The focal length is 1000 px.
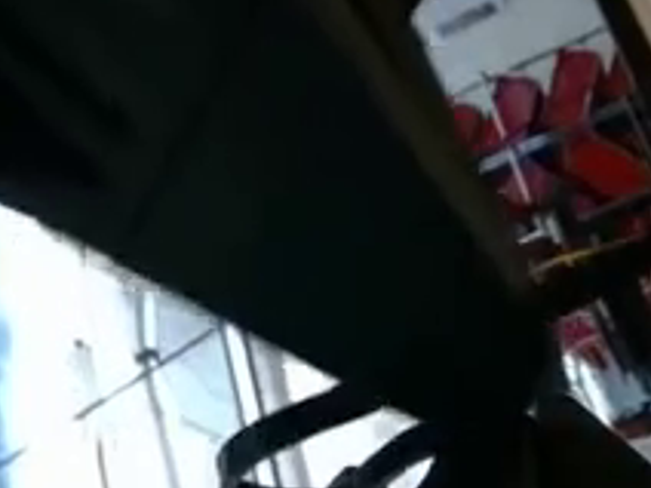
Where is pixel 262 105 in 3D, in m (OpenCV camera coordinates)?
(-0.005, -0.012, 0.088)

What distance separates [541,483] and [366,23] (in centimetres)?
4.4

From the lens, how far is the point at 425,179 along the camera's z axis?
0.280 feet

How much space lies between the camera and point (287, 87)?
8.7 centimetres

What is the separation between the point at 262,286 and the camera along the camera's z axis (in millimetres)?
90

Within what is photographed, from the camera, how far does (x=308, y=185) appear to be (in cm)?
8.8

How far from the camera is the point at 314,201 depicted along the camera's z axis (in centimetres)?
8.8

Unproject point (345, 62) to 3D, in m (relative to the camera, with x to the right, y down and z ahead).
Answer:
(0.002, -0.015, 0.086)

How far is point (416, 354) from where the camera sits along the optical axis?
8.8 cm

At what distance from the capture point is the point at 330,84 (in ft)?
0.282

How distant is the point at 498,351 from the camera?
0.086m

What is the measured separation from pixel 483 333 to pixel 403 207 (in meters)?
0.013

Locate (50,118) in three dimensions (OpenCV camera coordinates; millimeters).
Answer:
(-24, -11, 94)

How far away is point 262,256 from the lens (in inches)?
3.55

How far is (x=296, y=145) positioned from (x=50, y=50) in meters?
0.025
